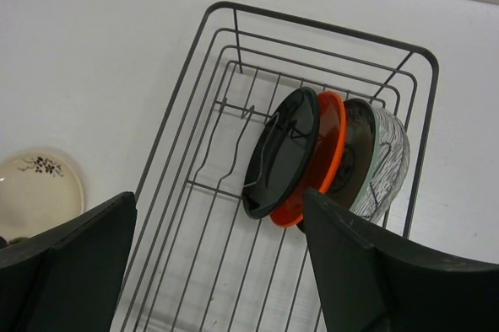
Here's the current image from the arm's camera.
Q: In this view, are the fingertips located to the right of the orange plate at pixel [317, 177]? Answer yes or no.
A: No.
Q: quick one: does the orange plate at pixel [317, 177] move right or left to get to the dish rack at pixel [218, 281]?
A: Left.
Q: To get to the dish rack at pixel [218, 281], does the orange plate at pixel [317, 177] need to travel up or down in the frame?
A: Down.
